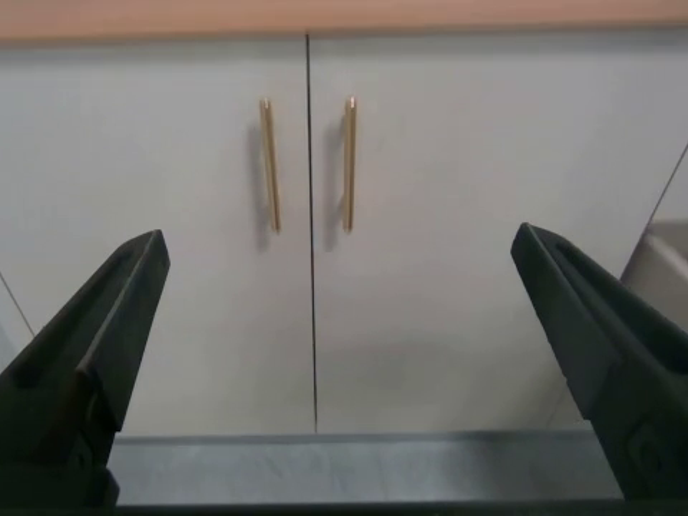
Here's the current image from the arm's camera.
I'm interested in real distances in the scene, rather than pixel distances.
Query: Determine the distance from the spot at [609, 70] to the spot at [208, 379]. Use a full sentence.
Result: Measured point to point, the spot at [609, 70] and the spot at [208, 379] are 22 inches apart.
Query: Judging from the image, how far is the spot at [268, 439] from the spot at [414, 476]? Use a full sentence.
Result: Measured in 3D, the distance from the spot at [268, 439] to the spot at [414, 476] is 10 inches.
Query: Say the depth of the spot at [582, 162]. Use a full sentence.
Result: The spot at [582, 162] lies at roughly 19 inches from the camera.
Query: Which object has the greater depth, the spot at [609, 70] or the spot at [268, 439]? Use a full sentence.
Result: Of the pair the spot at [609, 70] and the spot at [268, 439], the one farther out is the spot at [268, 439].
Query: Is the separation between the spot at [72, 126] and the camera under 38 inches? (Y/N)
Result: Y
Query: What's the 3D distance the spot at [72, 126] to the spot at [621, 136]? Use a full sentence.
Result: The Euclidean distance from the spot at [72, 126] to the spot at [621, 136] measures 20 inches.
Query: Please report the distance between the lens and the spot at [621, 136]. Use a full sentence.
Result: The depth of the spot at [621, 136] is 18 inches.
